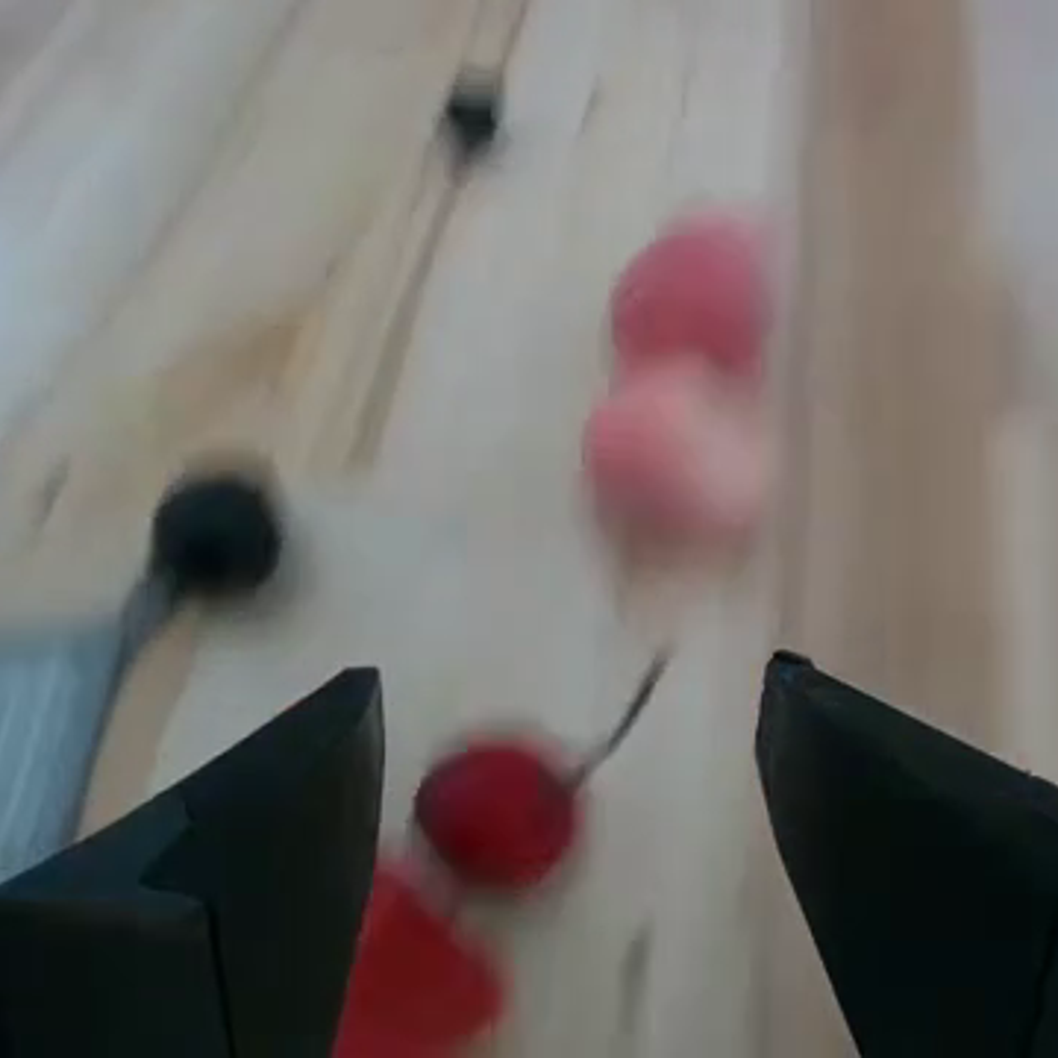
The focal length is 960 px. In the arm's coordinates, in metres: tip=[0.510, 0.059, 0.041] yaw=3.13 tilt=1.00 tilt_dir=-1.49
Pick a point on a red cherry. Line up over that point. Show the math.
Red cherry: at (492, 812)
Where the gripper would land: (580, 804)
Offset right in the picture ~ -0.012 m
Offset up in the picture ~ -0.003 m
Picture right, in the arm's axes = (cos(yaw), sin(yaw)) = (cos(3.13), sin(3.13)) = (-1.000, 0.012)
Picture up, in the arm's axes = (-sin(yaw), cos(yaw)) = (-0.012, -1.000)
Move = offset right * picture right + offset up * picture up = -0.012 * (-1.000, 0.012) + (-0.003) * (-0.012, -1.000) = (0.012, 0.003) m
Goal = tip + move = (0.510, 0.059) + (0.012, 0.003) = (0.522, 0.062) m
Distance to move = sqrt(0.012**2 + 0.003**2) = 0.012 m
Lined up already (within 0.02 m)? 0.012 < 0.02, so yes
